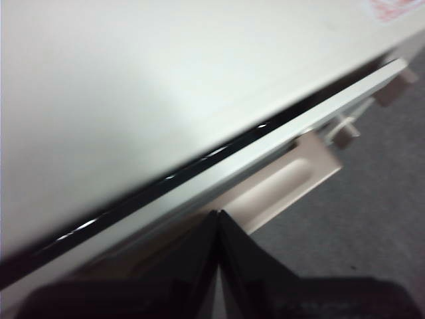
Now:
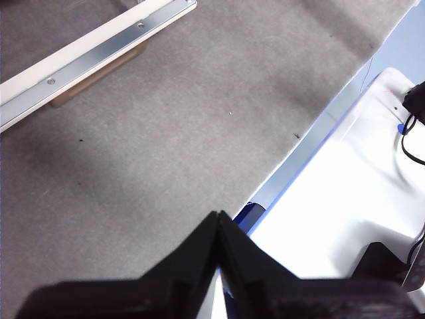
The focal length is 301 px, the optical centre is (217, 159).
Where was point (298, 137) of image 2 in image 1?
out of view
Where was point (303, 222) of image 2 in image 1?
out of view
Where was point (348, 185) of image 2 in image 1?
out of view
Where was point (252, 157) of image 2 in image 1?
out of view
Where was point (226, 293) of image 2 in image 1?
on the gripper
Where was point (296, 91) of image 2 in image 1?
out of view
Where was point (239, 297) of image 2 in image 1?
on the gripper
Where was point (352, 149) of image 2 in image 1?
out of view
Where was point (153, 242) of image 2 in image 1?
out of view
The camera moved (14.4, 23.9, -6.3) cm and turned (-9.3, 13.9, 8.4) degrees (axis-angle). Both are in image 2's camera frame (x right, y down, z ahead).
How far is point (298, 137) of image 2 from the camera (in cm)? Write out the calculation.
Match in image 1: out of view, so can't triangulate
Estimated depth ≈ 42.2 cm
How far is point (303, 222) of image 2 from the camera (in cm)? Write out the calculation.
Match in image 1: out of view, so can't triangulate
Estimated depth ≈ 38.0 cm
